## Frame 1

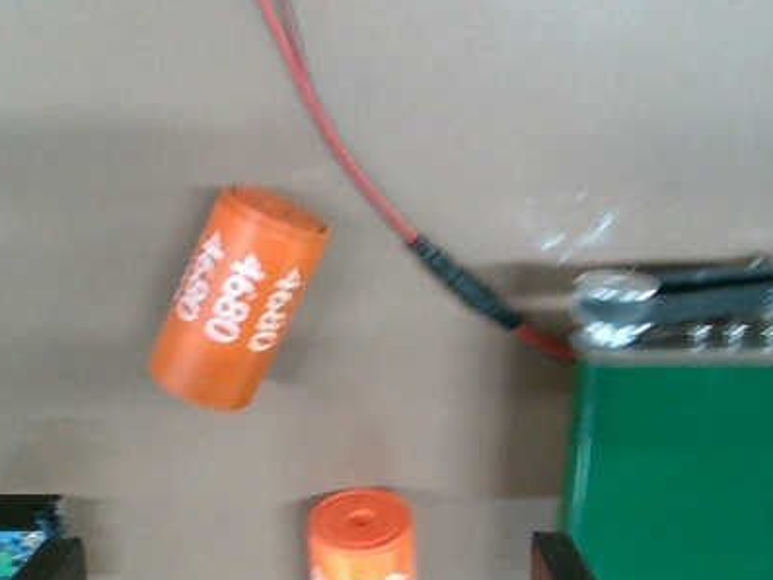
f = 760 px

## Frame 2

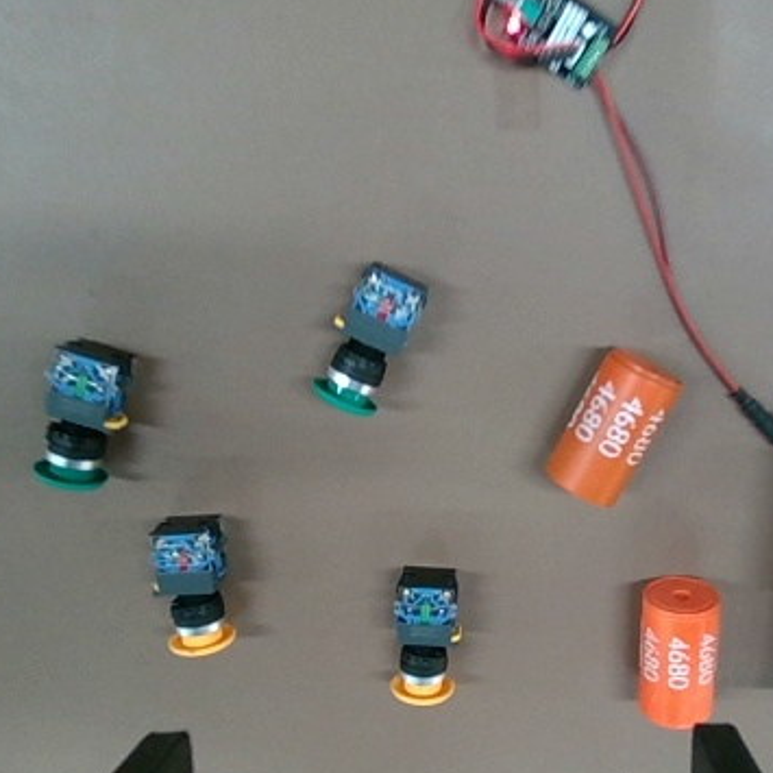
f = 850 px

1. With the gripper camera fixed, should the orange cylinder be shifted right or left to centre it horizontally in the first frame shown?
Right.
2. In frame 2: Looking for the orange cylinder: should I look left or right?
Right.
